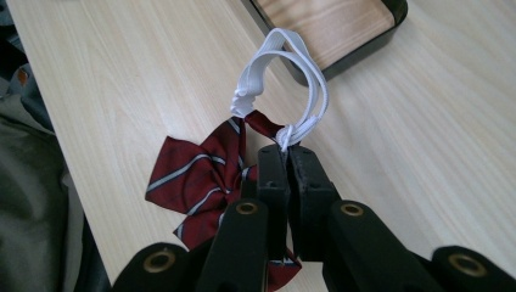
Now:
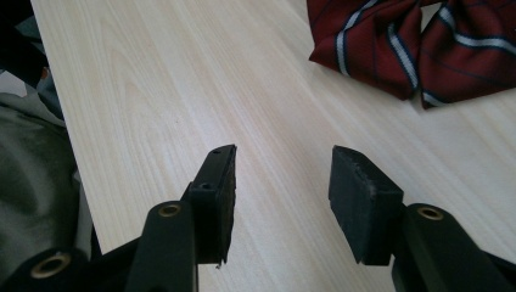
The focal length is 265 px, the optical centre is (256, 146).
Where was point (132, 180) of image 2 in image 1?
[124, 197]
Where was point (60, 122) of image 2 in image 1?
[45, 129]
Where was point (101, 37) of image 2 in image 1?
[89, 60]
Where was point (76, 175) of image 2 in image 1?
[64, 179]
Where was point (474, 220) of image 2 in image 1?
hidden
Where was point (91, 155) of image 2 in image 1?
[86, 172]
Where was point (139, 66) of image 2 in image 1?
[127, 94]
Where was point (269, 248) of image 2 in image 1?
hidden
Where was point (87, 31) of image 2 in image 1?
[73, 52]
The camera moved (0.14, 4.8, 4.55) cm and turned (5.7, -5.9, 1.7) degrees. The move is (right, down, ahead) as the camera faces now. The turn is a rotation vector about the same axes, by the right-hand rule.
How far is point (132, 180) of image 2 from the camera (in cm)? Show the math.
In image 1: (124, 197)
Lens distortion: small
Without the rotation = (124, 197) rotated by (-5.7, 5.9, -1.7) degrees = (156, 226)
Parallax in y = 226 - 180 = 46 px
Pixels from centre = 226 - 146 = 80 px
Depth = (focal length * move down - pixels from centre * move ahead) / parallax = (265 * 4.8 - 80 * 4.55) / 46 = (1272 - 364) / 46 = 908 / 46 = 19.7 cm
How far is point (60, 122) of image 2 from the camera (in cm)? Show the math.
In image 1: (45, 129)
Lens distortion: small
Without the rotation = (45, 129) rotated by (-5.7, 5.9, -1.7) degrees = (86, 161)
Parallax in y = 161 - 122 = 39 px
Pixels from centre = 161 - 146 = 15 px
Depth = (focal length * move down - pixels from centre * move ahead) / parallax = (265 * 4.8 - 15 * 4.55) / 39 = (1272 - 68.25) / 39 = 1203.75 / 39 = 30.9 cm
